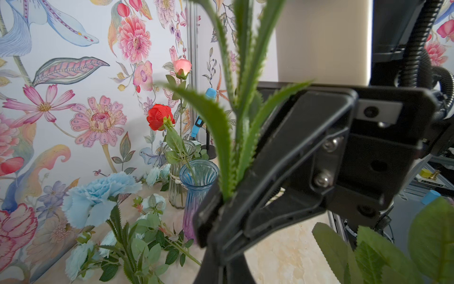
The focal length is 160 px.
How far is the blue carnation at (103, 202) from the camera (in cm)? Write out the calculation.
True size ≈ 4.1 cm
Opposite edges: (95, 180), (108, 217)
Size in pixels = √((108 − 95)² + (217 − 180)²) = 39 px
Distance from the camera = focal length × true size ÷ size in pixels = 160 × 4.1 ÷ 39 = 16.8 cm
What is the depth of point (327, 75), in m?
0.088
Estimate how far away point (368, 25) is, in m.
0.068
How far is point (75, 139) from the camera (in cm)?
39.8
